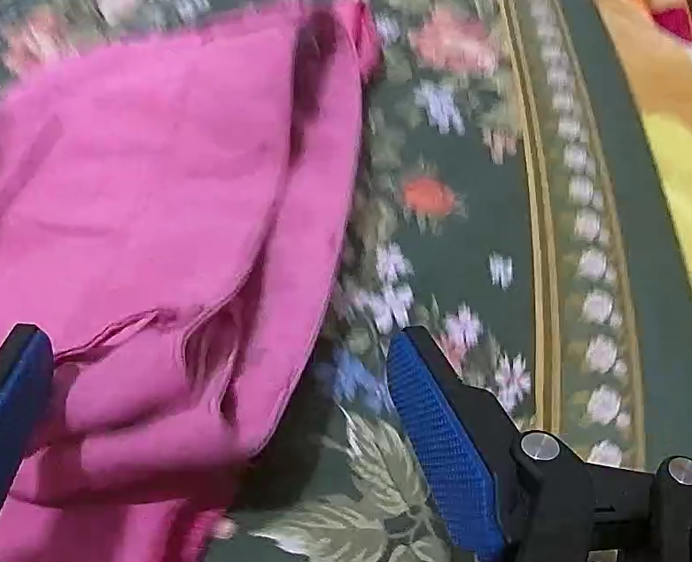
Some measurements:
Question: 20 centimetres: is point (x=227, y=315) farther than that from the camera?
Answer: no

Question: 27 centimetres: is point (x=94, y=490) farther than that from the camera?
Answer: no

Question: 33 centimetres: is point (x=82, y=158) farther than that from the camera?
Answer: no

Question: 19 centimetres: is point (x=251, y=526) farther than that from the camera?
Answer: no

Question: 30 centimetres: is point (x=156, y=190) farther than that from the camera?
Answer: no

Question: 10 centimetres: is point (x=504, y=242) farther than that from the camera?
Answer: yes

